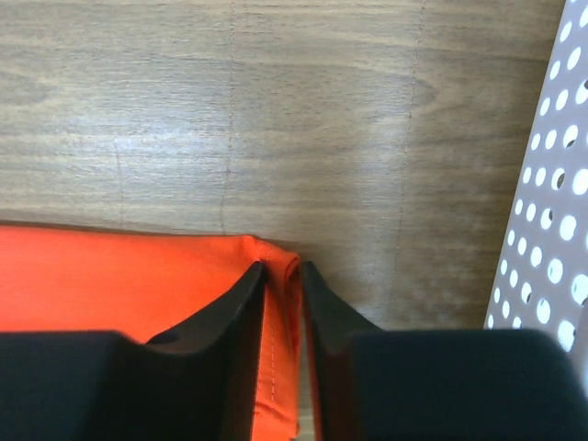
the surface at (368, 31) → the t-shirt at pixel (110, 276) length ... 147 millimeters
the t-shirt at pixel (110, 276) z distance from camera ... 161 millimeters
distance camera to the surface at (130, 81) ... 145 millimeters
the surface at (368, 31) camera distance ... 133 millimeters
